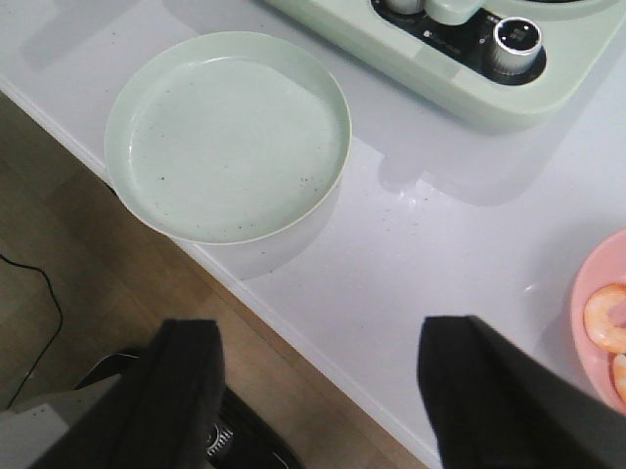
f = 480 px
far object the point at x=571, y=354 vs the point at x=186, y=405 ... the point at x=571, y=354
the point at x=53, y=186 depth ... 128 cm
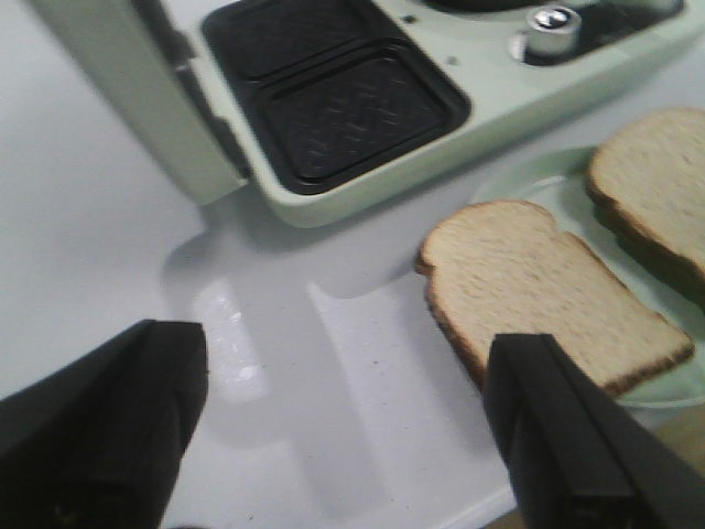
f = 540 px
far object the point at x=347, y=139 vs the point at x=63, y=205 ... the point at x=63, y=205
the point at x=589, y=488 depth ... 7 cm
